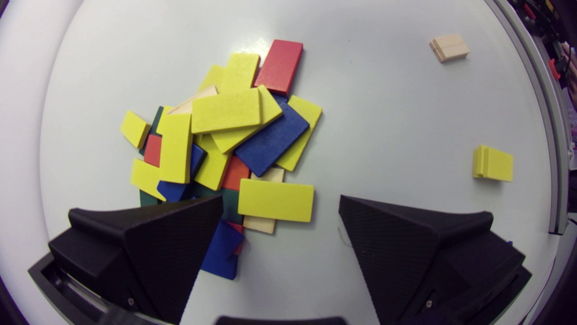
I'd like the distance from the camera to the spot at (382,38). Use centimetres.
12.4
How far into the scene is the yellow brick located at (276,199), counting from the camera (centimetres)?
11.2
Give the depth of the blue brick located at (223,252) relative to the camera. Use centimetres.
11.2
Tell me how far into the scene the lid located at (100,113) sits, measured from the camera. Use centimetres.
Not visible.
